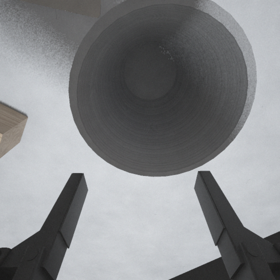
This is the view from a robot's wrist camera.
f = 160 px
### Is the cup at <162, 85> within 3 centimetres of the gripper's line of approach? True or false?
False

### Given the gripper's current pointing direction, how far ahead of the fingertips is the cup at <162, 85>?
Looks like 7.0 centimetres.

